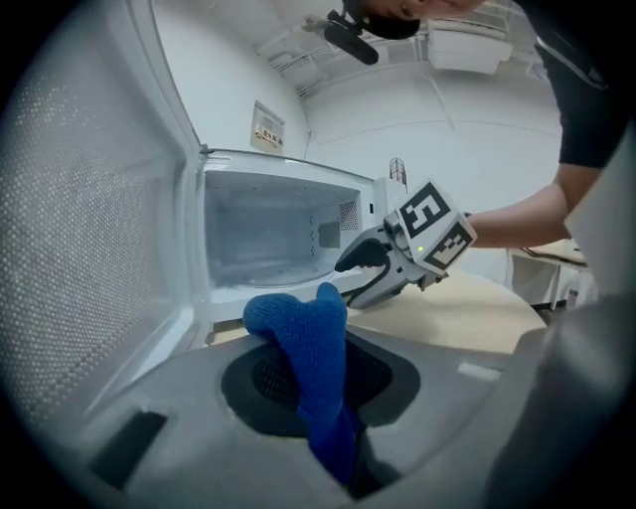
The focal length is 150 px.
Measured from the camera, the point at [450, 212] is 0.11 metres away.
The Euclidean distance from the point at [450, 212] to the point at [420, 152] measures 1.82 metres.
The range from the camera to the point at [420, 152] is 1.25 metres.
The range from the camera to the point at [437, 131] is 1.11 metres.
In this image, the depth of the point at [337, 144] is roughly 1.67 metres.
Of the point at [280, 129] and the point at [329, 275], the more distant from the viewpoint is the point at [280, 129].
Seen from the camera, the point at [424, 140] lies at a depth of 1.20 metres.
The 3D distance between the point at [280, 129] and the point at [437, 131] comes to 1.75 metres.
